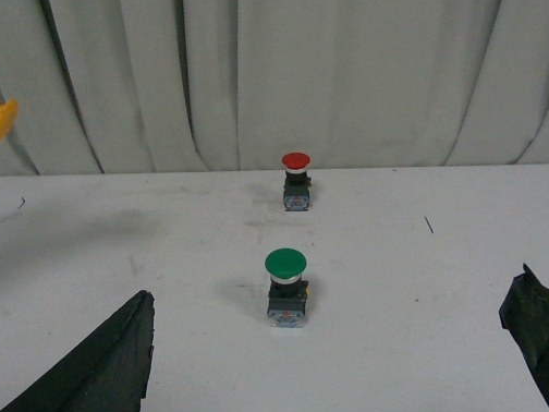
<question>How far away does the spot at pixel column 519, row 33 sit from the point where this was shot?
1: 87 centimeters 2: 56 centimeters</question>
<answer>2</answer>
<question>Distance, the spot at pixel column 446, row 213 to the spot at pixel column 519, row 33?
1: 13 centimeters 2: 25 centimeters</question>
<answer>2</answer>
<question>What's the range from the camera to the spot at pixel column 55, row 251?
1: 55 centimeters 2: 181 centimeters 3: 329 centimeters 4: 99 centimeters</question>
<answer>1</answer>
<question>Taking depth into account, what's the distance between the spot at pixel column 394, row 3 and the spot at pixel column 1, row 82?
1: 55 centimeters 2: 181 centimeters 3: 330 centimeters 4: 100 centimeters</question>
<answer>1</answer>
